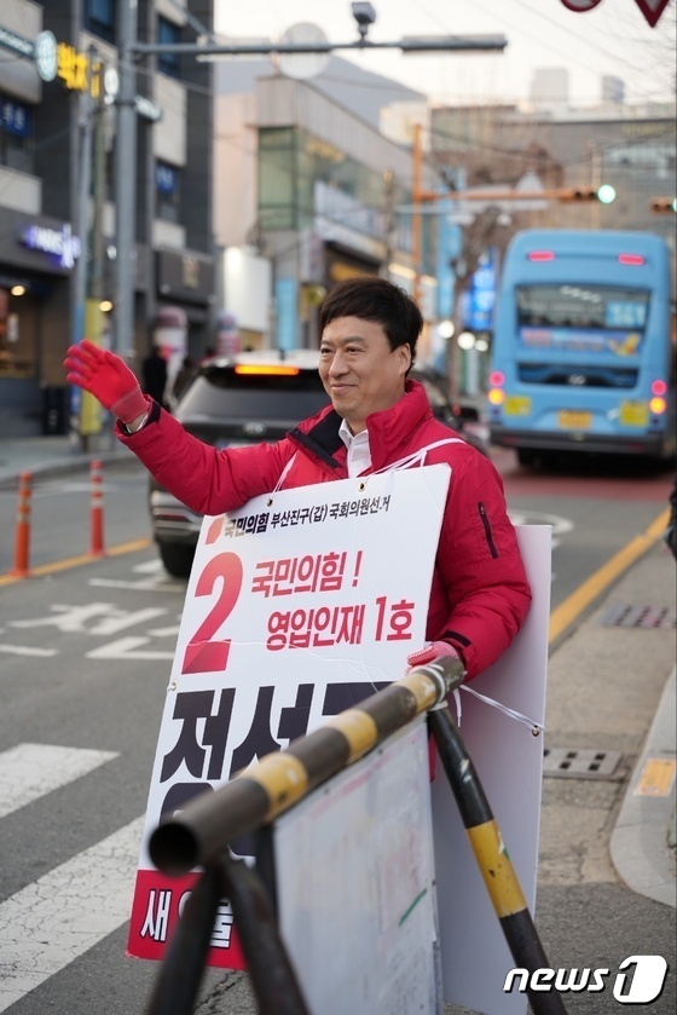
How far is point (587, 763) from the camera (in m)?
6.848
